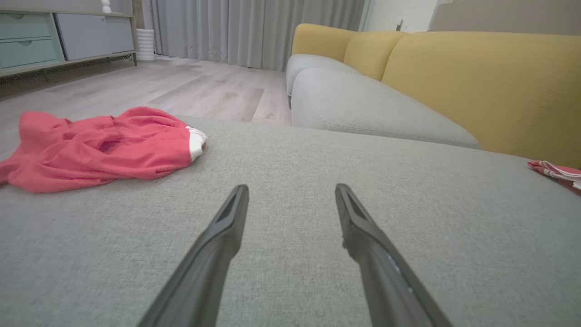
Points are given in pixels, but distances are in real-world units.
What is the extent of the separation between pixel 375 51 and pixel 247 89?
122.2 centimetres

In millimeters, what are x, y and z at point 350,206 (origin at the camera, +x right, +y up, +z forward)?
(25, -14, 93)

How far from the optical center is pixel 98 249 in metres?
0.170

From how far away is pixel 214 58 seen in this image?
3469 mm

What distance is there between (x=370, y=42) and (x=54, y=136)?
2200mm

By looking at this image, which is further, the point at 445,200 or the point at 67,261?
the point at 445,200

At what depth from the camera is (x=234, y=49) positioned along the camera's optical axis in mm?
3411

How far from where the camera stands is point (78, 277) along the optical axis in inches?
5.95

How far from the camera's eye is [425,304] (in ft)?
0.181

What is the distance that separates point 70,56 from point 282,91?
1802 millimetres

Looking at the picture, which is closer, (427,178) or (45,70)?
(427,178)

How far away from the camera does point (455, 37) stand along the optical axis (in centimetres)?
95.5

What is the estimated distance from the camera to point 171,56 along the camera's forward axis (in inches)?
134.07

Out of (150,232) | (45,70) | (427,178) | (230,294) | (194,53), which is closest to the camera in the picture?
(230,294)

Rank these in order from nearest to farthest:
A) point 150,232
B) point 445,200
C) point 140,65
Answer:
point 150,232, point 445,200, point 140,65

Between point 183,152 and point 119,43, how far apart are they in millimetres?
2853

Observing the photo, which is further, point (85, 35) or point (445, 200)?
point (85, 35)

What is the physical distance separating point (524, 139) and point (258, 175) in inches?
33.32

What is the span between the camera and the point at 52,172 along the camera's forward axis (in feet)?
0.708

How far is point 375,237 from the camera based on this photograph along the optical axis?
76 millimetres

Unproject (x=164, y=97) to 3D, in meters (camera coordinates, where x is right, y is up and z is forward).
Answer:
(-0.973, 0.596, 1.697)

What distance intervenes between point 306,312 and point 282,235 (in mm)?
66

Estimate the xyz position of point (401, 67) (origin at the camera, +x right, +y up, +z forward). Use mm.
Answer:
(690, 663, 1355)
